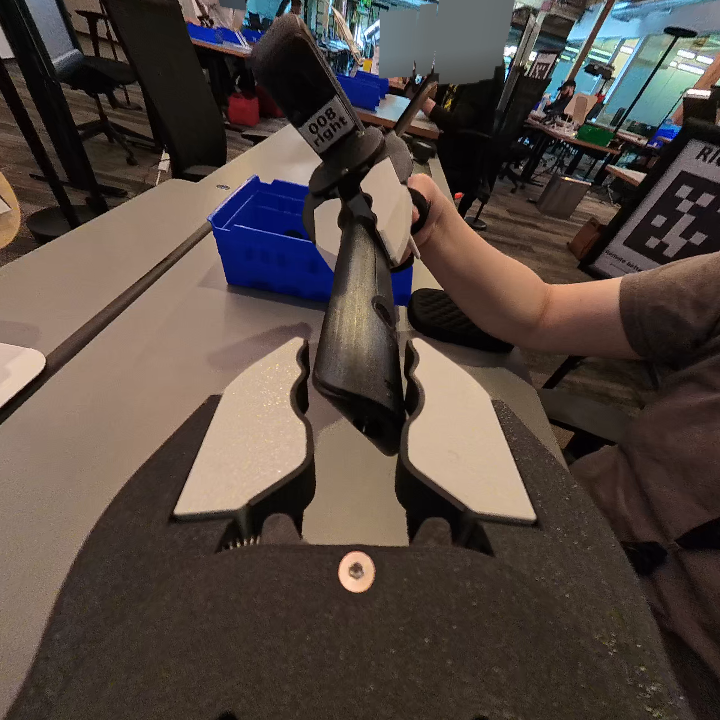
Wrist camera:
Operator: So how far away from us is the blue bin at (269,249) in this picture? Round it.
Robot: About 42 centimeters from the camera.
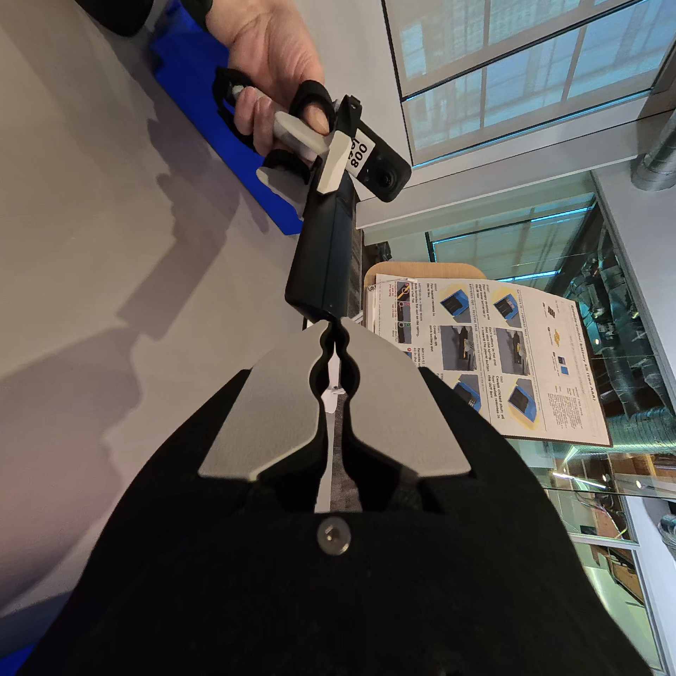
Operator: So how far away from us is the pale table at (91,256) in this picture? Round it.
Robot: About 24 centimeters from the camera.
